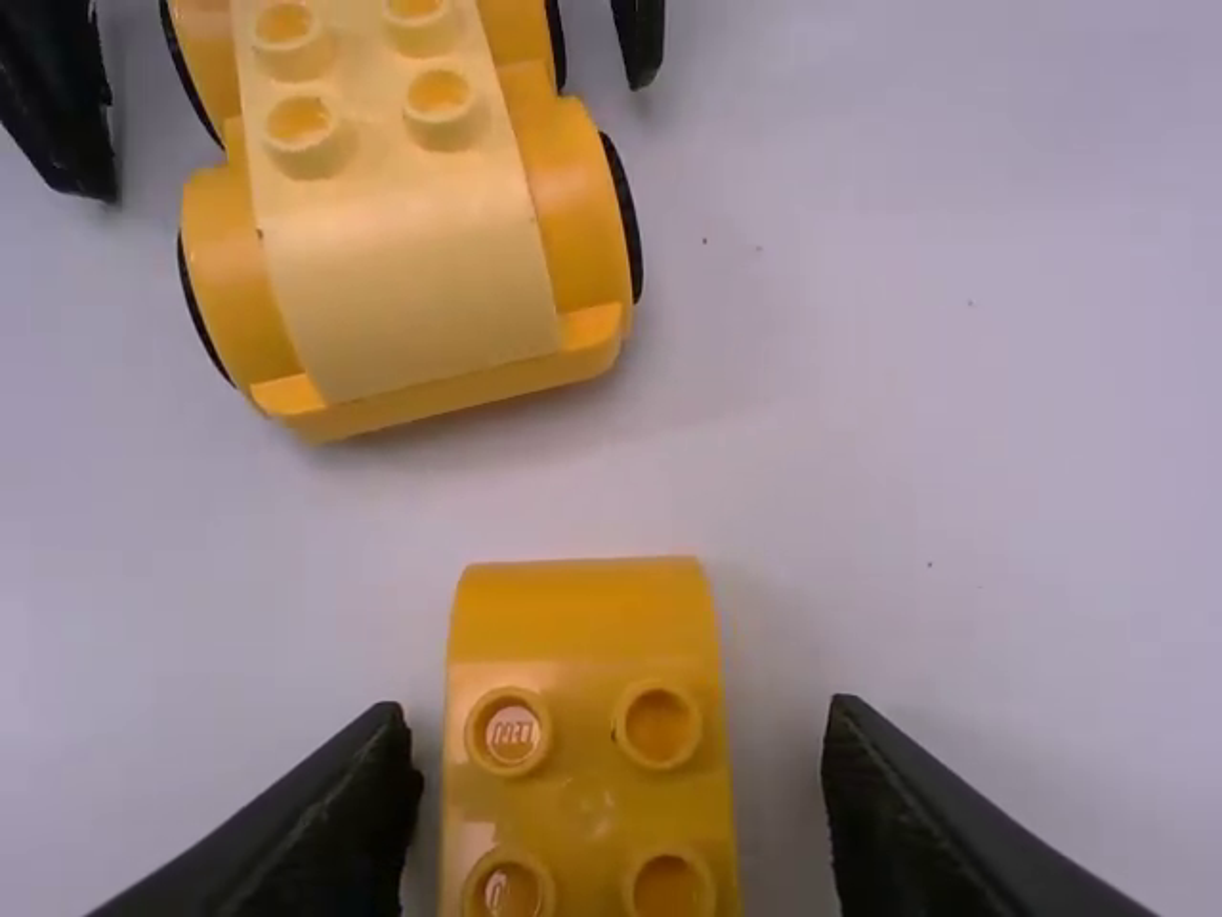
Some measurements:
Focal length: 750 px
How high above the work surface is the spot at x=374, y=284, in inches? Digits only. 1.3
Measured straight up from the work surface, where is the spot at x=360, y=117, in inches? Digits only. 1.5
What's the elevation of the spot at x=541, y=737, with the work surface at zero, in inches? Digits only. 1.0
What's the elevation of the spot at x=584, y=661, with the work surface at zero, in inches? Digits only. 0.9
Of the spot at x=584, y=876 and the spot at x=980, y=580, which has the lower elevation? spot at x=980, y=580
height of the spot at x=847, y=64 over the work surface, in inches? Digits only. 0.0
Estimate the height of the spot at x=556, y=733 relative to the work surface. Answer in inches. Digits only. 0.9
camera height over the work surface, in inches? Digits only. 4.3
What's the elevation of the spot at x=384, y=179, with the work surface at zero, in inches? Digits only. 1.5
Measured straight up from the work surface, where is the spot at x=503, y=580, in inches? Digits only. 0.7
